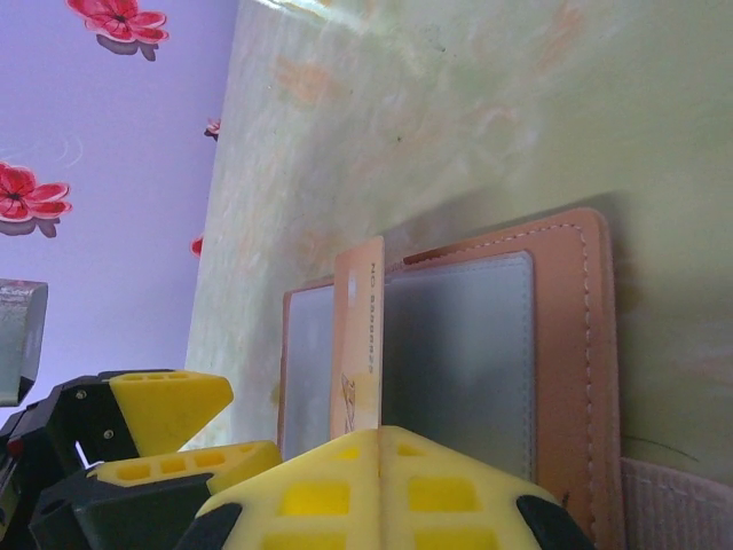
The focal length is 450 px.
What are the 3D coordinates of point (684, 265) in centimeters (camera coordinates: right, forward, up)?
(4.8, 6.7, 0.2)

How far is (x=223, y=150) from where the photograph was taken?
1.691ft

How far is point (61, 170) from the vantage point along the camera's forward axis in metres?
0.568

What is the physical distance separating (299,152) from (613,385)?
0.216 meters

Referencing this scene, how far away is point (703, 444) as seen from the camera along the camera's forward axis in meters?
0.062

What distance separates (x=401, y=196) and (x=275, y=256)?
13.8 cm

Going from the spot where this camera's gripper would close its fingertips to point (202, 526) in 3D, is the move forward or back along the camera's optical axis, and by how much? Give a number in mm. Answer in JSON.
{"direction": "back", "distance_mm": 34}

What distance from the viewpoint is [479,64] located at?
4.69 inches

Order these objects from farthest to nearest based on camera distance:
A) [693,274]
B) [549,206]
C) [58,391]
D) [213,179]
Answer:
[213,179] > [58,391] > [549,206] > [693,274]

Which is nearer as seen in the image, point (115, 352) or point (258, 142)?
point (258, 142)

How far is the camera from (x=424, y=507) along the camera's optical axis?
73mm

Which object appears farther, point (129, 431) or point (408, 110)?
point (129, 431)

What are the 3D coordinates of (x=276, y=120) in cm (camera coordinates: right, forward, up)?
(-6.5, 31.1, 10.8)

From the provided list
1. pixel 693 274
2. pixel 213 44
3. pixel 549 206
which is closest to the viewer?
pixel 693 274

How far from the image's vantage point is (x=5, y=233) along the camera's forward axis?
53.9 centimetres

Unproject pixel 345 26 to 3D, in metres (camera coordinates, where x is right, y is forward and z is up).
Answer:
(-0.012, 0.216, 0.121)

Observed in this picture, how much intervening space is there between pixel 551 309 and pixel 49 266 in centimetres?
64.9

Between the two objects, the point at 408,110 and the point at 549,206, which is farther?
the point at 408,110

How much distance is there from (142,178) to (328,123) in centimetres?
49.6

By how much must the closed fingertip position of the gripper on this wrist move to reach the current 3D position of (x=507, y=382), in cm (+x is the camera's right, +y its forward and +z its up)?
(2.6, -0.4, 1.5)

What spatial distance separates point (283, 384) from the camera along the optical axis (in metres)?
0.195

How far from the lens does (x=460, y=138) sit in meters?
0.122

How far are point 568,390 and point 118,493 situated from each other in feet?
0.426

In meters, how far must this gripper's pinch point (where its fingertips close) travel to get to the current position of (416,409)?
0.025

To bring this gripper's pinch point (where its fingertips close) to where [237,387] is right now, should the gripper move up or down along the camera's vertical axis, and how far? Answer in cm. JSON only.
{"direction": "down", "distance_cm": 4.0}

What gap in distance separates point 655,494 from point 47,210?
67.9 centimetres

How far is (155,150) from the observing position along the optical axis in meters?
0.622
